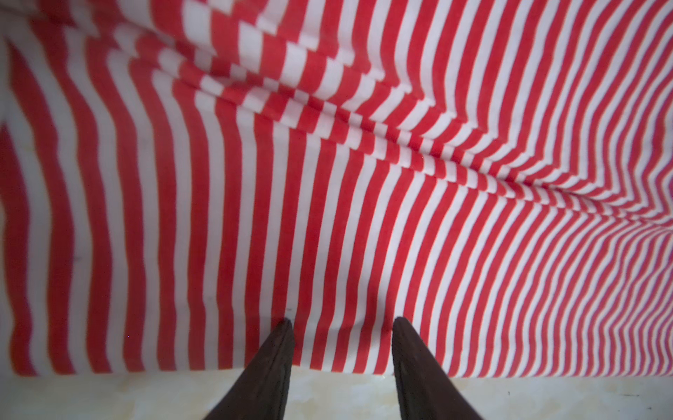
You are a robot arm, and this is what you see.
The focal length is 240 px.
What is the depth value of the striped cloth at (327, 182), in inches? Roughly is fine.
3
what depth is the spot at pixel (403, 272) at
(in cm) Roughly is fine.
10
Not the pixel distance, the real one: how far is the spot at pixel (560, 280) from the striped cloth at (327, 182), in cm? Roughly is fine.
13
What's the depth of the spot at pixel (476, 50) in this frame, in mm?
80
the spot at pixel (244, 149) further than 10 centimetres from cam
no
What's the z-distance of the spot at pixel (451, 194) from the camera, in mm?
94
